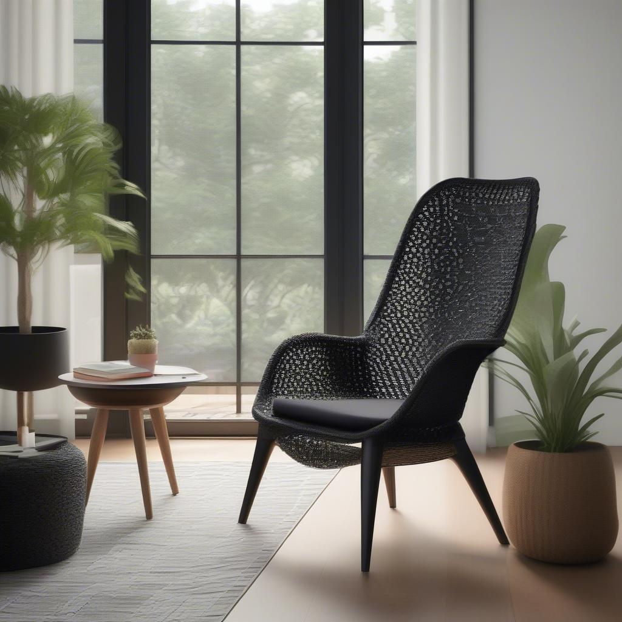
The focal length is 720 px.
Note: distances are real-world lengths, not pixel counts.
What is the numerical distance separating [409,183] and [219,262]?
40.3 inches

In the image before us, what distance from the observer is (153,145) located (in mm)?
3617

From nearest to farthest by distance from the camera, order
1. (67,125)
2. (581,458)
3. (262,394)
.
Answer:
1. (581,458)
2. (262,394)
3. (67,125)

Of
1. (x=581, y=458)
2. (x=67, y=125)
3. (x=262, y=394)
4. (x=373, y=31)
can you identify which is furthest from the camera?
(x=373, y=31)

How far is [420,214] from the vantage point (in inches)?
101

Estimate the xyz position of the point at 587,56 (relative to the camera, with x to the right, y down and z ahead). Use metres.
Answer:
(1.28, -1.19, 3.35)

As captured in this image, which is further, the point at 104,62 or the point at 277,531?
the point at 104,62

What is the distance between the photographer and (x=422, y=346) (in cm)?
246

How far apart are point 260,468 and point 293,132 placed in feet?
6.37

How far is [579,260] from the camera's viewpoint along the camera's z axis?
3.38 metres

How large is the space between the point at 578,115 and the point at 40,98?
2.41 meters

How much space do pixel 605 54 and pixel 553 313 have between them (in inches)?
73.3

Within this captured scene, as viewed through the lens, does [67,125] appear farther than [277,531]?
Yes

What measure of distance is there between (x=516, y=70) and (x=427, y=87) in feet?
1.44

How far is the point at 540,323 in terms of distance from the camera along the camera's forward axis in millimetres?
2100

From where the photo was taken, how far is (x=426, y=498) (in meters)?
2.63

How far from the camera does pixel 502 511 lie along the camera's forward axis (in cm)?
237

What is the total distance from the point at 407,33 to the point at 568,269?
4.60 feet

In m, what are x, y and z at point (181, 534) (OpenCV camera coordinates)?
(-0.40, 0.69, 2.21)

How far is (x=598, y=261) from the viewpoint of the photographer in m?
3.38

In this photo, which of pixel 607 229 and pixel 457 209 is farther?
pixel 607 229

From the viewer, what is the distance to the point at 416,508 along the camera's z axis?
8.24 ft

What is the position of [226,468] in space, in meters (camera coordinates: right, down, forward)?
(-0.36, 0.67, 3.05)
